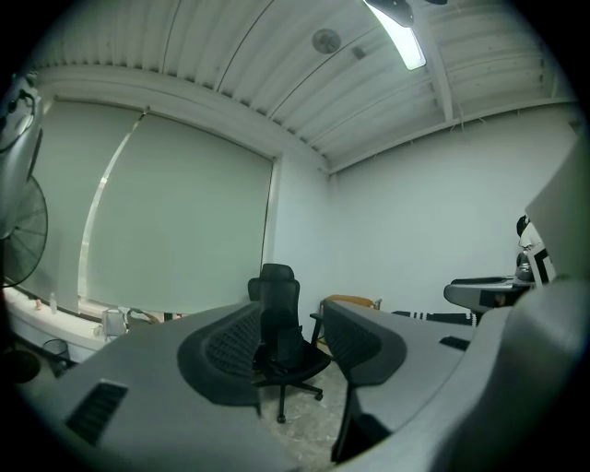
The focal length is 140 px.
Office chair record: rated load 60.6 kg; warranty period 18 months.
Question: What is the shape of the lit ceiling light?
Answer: Long and rectangular

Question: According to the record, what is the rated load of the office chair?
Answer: 60.6 kg

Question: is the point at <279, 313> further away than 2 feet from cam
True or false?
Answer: true

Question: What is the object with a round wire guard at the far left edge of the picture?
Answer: It is an electric fan.

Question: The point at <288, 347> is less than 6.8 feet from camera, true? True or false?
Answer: true

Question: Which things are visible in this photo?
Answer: Office chair, fan, ceiling light, window blinds, walls, grey robot parts

